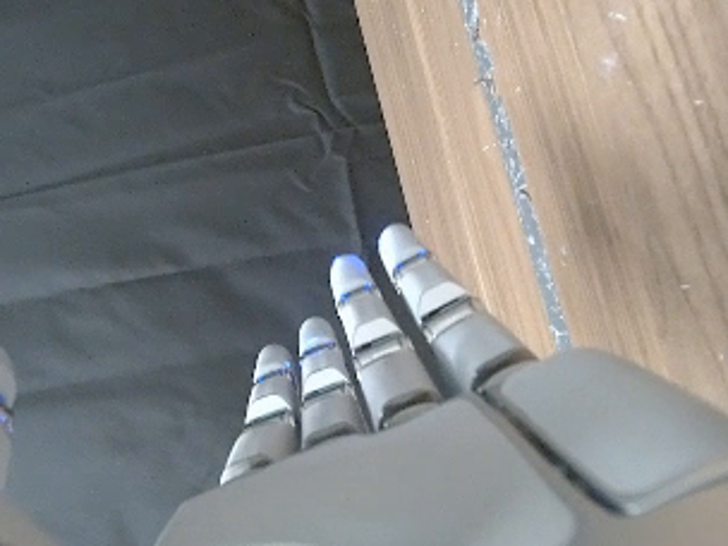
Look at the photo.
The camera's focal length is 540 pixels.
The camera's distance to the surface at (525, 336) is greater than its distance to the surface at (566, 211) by 7.4 centimeters.
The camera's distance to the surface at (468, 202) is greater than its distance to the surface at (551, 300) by 8.9 centimeters.
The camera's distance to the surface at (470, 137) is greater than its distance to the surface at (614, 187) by 12.7 centimeters.
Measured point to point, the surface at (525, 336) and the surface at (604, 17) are 16.7 centimeters apart.
